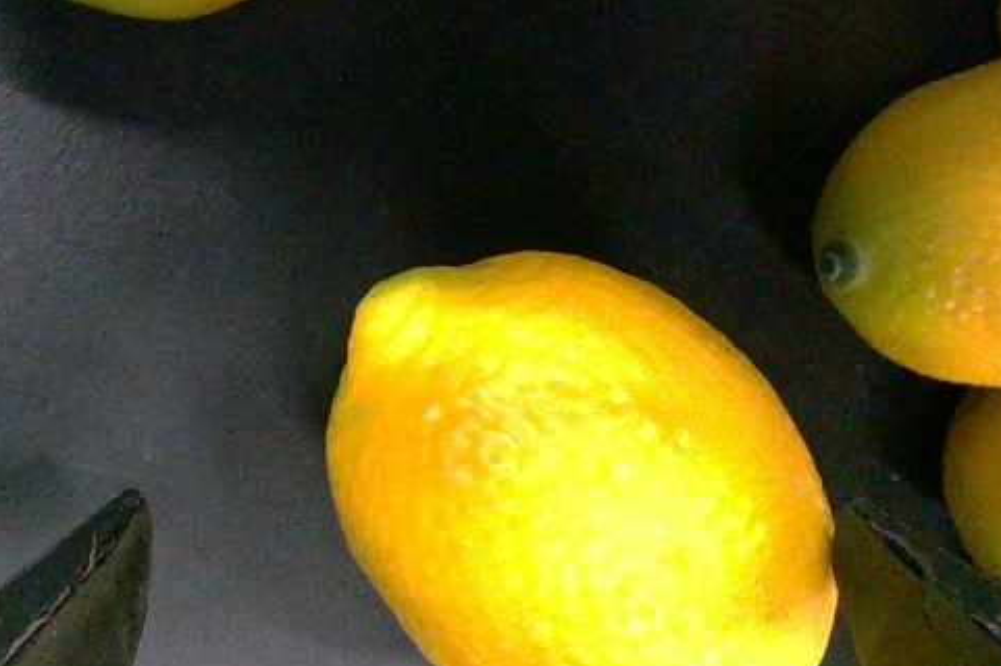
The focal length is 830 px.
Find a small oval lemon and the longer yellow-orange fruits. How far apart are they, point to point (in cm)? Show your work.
Small oval lemon: at (577, 500), depth ≈ 9.4 cm
Longer yellow-orange fruits: at (974, 217), depth ≈ 13.3 cm
Offset in the image plane ≈ 8.1 cm
Depth offset = 13.3 − 9.4 = 3.9 cm
Total distance = √(offset in the image plane² + depth offset²) = √(8.1² + 3.9²) = 9.0 cm
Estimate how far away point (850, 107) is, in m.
0.17
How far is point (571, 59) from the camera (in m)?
0.15
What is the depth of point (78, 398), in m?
0.12
